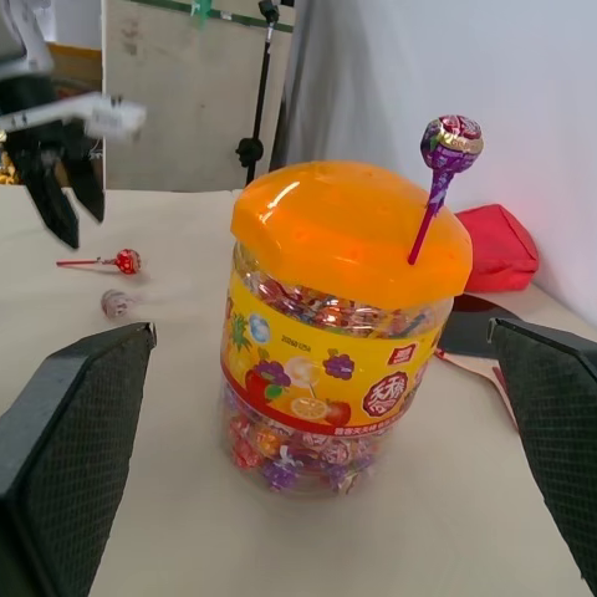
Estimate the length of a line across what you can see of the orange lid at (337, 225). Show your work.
Actual size ≈ 13.8 cm
Edge pixels: (237, 199), (471, 262)
Size in the image = √((471 − 237)² + (262 − 199)²) = 242 px
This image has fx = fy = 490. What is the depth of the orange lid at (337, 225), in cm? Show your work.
Distance from the camera = focal length × actual size / size in the image = 490 × 13.8 / 242 = 27.9 cm
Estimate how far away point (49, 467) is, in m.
0.060
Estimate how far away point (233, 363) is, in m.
0.315
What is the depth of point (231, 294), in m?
0.309
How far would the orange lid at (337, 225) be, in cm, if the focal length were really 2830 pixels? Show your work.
Distance from the camera = focal length × actual size / size in the image = 2830 × 13.8 / 242 = 161.4 cm
